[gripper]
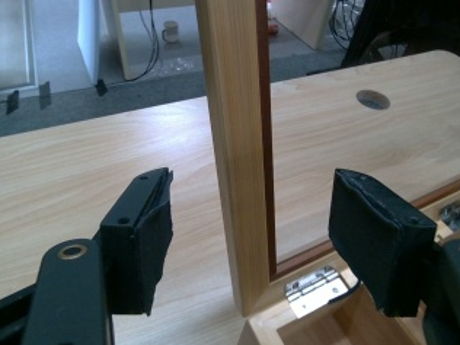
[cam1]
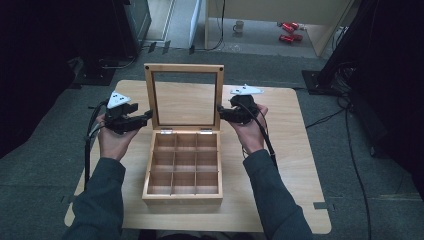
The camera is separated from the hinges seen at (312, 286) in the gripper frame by 191 mm.
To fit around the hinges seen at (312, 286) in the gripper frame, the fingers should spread 19 mm.
